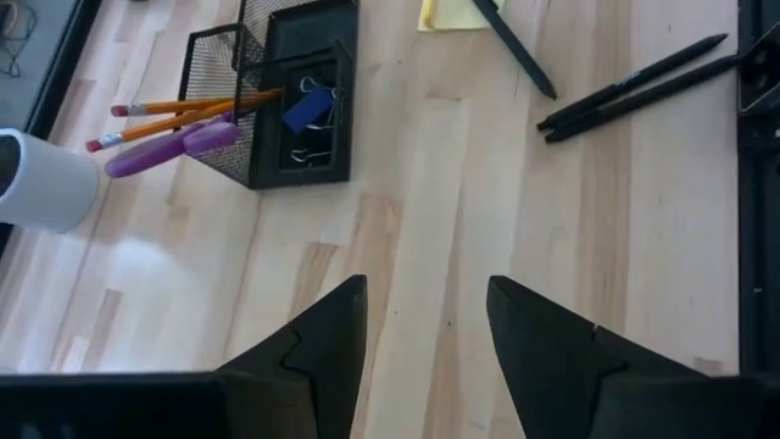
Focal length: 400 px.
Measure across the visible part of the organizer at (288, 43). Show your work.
Actual size ≈ 14.4 cm
Opposite edges: (179, 94), (352, 94)
Size in the image = 352 - 179 = 173 px
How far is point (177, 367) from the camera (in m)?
0.348
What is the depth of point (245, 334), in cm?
34.3
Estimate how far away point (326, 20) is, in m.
0.410
